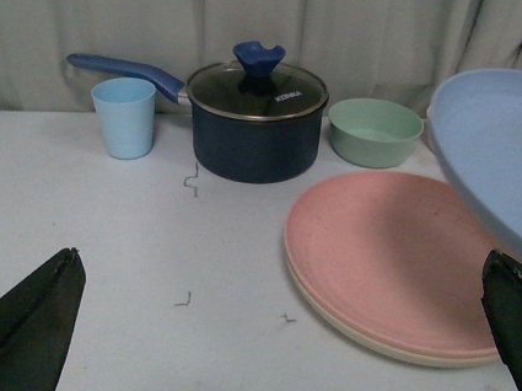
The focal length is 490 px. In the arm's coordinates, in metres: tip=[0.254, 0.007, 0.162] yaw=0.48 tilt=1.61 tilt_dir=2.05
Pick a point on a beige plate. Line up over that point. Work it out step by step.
Beige plate: at (393, 347)
Going straight down, the gripper lands: below the image
Offset right in the image ≈ 0.120 m
Offset up in the image ≈ 0.166 m
Image right, in the arm's axes = (cos(yaw), sin(yaw)) = (cos(0.48), sin(0.48)) = (0.887, 0.462)
Image up, in the arm's axes = (-sin(yaw), cos(yaw)) = (-0.462, 0.887)
Move = offset right · image right + offset up · image up = 0.120 · (0.887, 0.462) + 0.166 · (-0.462, 0.887) = (0.030, 0.203) m
New position = tip + move = (0.254, 0.007) + (0.030, 0.203) = (0.284, 0.210) m
Length of the move = √(0.030² + 0.203²) = 0.205 m
Lined up before the move (within 0.02 m)? 0.205 ≥ 0.02, so no
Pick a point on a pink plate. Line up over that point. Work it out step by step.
Pink plate: at (388, 253)
Going straight down, the gripper lands: below the image
Offset right in the image ≈ 0.152 m
Offset up in the image ≈ 0.282 m
Image right, in the arm's axes = (cos(yaw), sin(yaw)) = (cos(0.48), sin(0.48)) = (0.887, 0.462)
Image up, in the arm's axes = (-sin(yaw), cos(yaw)) = (-0.462, 0.887)
Move = offset right · image right + offset up · image up = 0.152 · (0.887, 0.462) + 0.282 · (-0.462, 0.887) = (0.005, 0.320) m
New position = tip + move = (0.254, 0.007) + (0.005, 0.320) = (0.259, 0.327) m
Length of the move = √(0.005² + 0.320²) = 0.320 m
Lined up before the move (within 0.02 m)? 0.320 ≥ 0.02, so no
